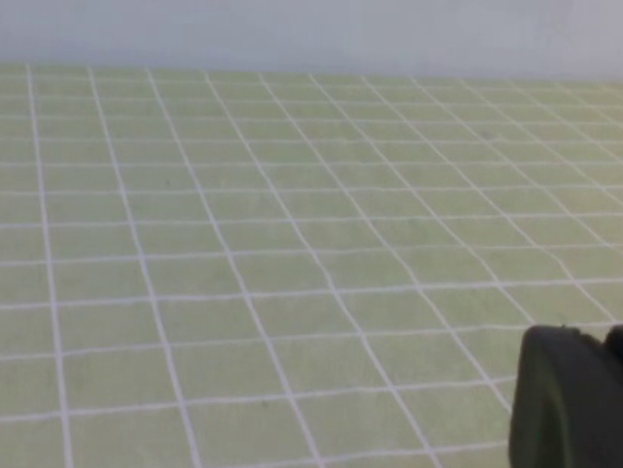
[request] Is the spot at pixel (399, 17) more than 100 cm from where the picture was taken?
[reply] No
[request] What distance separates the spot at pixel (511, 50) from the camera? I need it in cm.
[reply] 84.5 cm
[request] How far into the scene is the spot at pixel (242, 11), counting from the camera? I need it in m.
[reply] 0.749 m
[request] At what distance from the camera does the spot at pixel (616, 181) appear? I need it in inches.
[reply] 26.8 in
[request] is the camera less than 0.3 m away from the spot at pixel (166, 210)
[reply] No
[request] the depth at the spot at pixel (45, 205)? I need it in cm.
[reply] 52.6 cm
